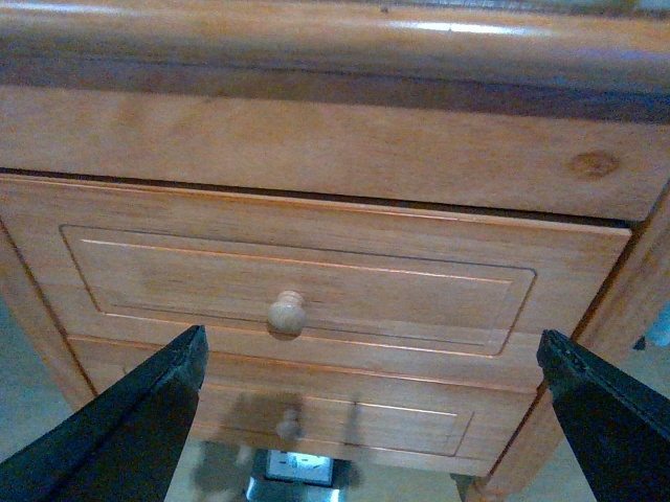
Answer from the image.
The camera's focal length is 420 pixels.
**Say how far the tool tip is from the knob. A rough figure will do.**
18 centimetres.

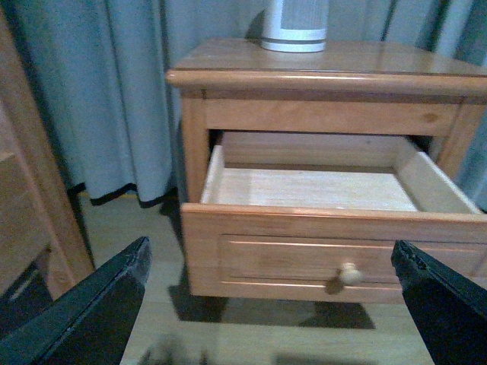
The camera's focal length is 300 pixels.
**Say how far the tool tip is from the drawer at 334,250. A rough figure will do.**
25 centimetres.

